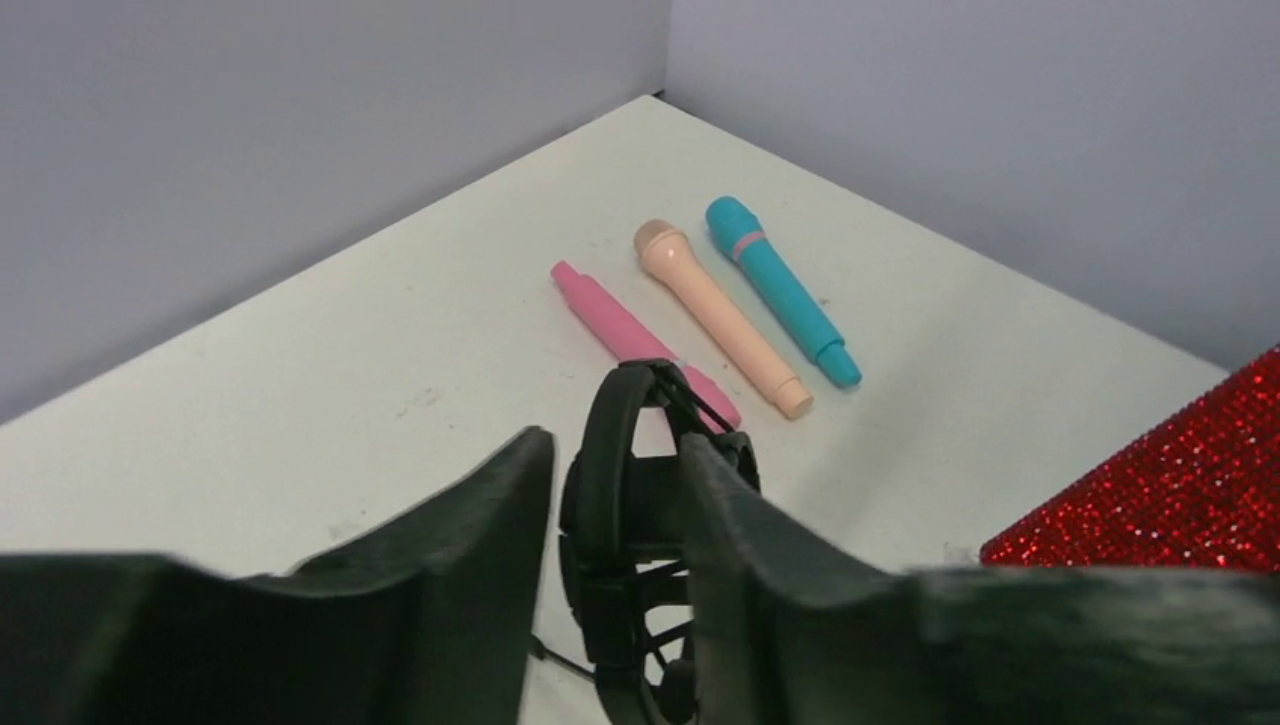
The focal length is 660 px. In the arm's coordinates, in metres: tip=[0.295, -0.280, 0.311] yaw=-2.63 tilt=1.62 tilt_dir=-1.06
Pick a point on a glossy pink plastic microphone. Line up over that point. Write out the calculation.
Glossy pink plastic microphone: pixel (601, 313)
Where the gripper would land: (613, 444)
Error right in the image ~ -0.013 m
Error up in the image ~ 0.322 m
Image right, in the arm's axes = (cos(yaw), sin(yaw)) = (cos(-2.63), sin(-2.63)) = (-0.872, -0.490)
Image up, in the arm's axes = (-sin(yaw), cos(yaw)) = (0.490, -0.872)
Move = error right * image right + error up * image up = -0.013 * (-0.872, -0.490) + 0.322 * (0.490, -0.872) = (0.169, -0.274) m
Goal = tip + move = (0.295, -0.280) + (0.169, -0.274) = (0.464, -0.554) m
Distance to move = sqrt(0.169**2 + (-0.274)**2) = 0.322 m
Lined up already (within 0.02 m)? 0.322 >= 0.02, so no
